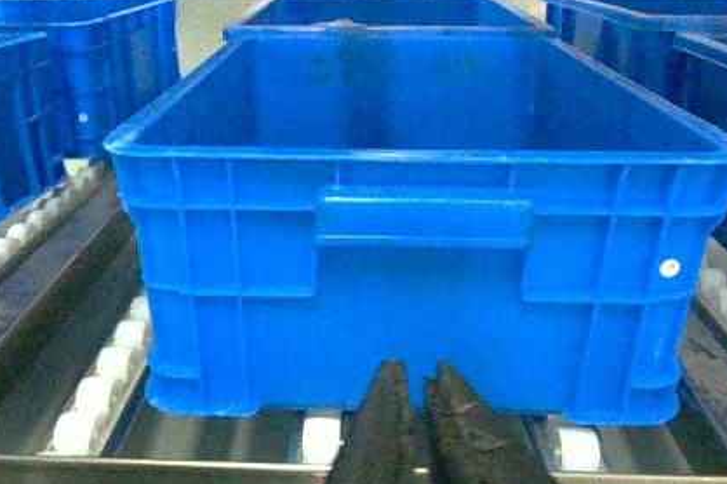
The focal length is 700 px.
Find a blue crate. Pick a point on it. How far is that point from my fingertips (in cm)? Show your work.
Where the fingertips would meet: at (401, 425), depth ≈ 10.1 cm
Blue crate: at (482, 202), depth ≈ 32.8 cm
Forward = object depth - fingertip depth = 32.8 - 10.1 = 22.7 cm
Right of the fingertips ≈ 5.8 cm
Down from the fingertips ≈ -5.4 cm
Straight-line distance = √(forward² + right² + down²) = √(22.7² + 5.8² + (-5.4)²) = 24.0 cm
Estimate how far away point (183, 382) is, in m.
0.399
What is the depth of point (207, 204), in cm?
34.5
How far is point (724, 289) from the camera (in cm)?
57.1
